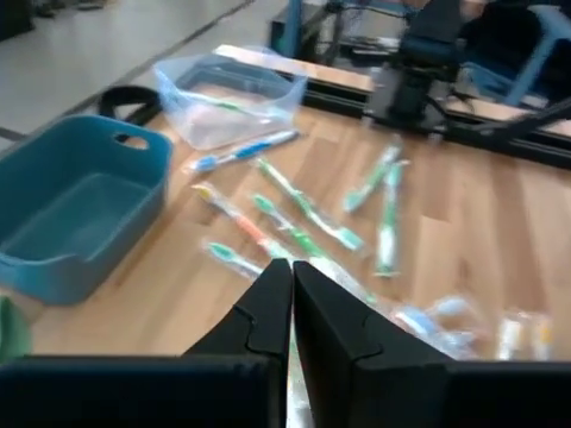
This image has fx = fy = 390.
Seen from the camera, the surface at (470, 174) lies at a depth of 0.569 metres.
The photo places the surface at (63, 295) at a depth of 0.316 metres.
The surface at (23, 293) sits 0.328 metres from the camera.
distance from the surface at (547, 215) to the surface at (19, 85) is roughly 2.798 metres
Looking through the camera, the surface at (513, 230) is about 0.487 metres away.
